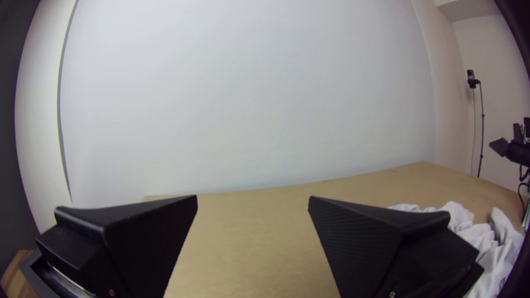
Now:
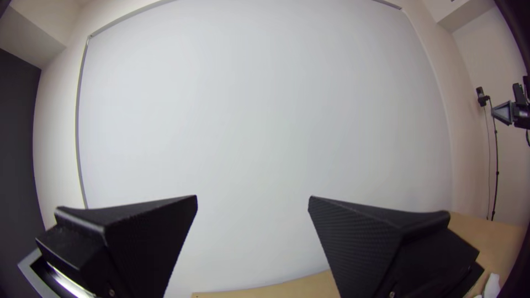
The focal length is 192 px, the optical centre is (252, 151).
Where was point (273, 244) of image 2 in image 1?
[239, 137]
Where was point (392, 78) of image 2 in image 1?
[377, 18]
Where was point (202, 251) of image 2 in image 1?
[161, 138]
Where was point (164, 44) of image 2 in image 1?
out of view
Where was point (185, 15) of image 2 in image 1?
out of view
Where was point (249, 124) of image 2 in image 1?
[231, 16]
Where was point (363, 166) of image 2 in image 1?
[341, 78]
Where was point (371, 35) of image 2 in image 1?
out of view
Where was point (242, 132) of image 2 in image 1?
[223, 21]
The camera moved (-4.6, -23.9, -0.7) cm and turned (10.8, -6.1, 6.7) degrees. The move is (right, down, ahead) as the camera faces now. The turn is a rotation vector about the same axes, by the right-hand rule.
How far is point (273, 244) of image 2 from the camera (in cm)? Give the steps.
In image 1: (239, 137)
Lens distortion: too large to triangulate
Depth by eye ≈ 56.8 cm
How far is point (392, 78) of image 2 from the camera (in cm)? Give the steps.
In image 1: (377, 18)
Lens distortion: too large to triangulate
Depth by eye ≈ 61.9 cm
